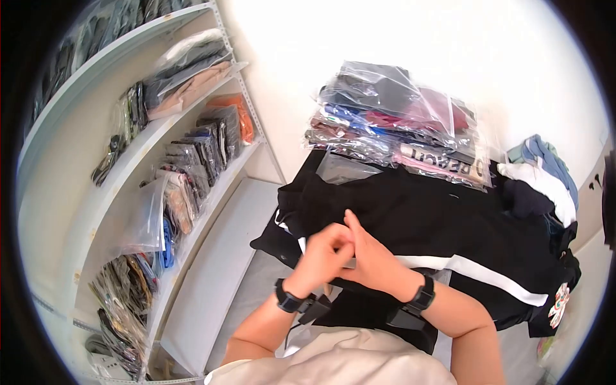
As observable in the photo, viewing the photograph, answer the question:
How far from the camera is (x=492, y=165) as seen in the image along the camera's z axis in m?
0.50

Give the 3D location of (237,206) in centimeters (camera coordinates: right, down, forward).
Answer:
(-56.9, 4.4, 131.4)

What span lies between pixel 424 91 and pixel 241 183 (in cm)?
136.7

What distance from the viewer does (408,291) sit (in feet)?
0.91

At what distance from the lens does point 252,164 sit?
1312 mm

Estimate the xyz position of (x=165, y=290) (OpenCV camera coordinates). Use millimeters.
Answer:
(-606, 359, 543)

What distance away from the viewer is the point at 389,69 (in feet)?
1.57

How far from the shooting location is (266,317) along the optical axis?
298mm

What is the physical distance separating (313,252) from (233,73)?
850 mm

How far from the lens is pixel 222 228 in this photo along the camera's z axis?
1.22m

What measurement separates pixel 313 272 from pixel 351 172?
337mm

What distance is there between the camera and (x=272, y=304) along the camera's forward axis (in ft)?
0.98

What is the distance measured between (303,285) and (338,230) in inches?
4.27

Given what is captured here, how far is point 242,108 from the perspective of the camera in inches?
33.24

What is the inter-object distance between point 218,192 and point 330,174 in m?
0.54

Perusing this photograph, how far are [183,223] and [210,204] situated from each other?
0.14 m

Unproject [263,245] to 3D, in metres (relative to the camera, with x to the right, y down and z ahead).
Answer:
(-0.147, 0.122, 0.505)

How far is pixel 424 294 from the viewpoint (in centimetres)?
26.1
